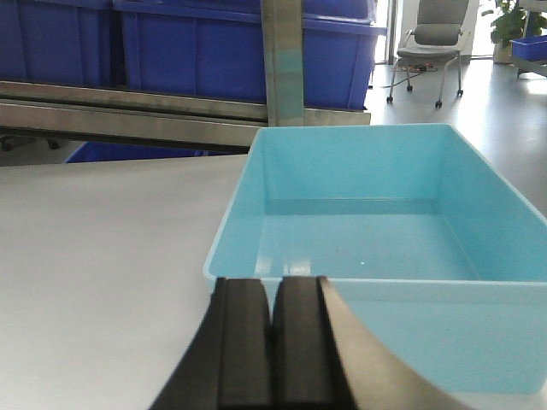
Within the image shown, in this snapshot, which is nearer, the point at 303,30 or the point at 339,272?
the point at 339,272

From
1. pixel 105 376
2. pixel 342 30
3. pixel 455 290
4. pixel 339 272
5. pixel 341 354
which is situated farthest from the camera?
pixel 342 30

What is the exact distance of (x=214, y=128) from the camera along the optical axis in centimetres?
73.9

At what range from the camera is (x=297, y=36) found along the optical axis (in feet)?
2.186

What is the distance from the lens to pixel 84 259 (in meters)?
0.478

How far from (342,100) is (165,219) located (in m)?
0.392

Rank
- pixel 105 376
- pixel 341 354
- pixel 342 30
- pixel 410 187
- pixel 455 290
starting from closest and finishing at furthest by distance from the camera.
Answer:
pixel 341 354, pixel 455 290, pixel 105 376, pixel 410 187, pixel 342 30

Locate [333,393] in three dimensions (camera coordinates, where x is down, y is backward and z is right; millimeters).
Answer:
(35, -73, 10)

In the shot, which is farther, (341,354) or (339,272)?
(339,272)

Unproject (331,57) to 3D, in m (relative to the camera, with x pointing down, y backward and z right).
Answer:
(-0.229, -0.727, 0.099)

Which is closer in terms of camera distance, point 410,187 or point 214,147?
point 410,187

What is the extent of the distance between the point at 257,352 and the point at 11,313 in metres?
0.414

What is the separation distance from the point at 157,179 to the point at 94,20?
294 mm

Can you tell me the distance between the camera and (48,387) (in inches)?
13.00

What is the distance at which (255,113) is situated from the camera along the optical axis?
2.421 ft

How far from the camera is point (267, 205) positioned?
575mm

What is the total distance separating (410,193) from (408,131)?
90 millimetres

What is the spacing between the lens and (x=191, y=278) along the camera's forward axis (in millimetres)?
442

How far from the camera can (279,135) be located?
55.0cm

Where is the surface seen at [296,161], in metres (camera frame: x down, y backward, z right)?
(-0.040, -0.566, 0.030)

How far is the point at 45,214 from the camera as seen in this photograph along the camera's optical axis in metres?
0.575

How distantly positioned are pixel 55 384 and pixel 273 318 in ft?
1.035

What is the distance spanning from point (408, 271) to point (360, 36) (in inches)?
17.38
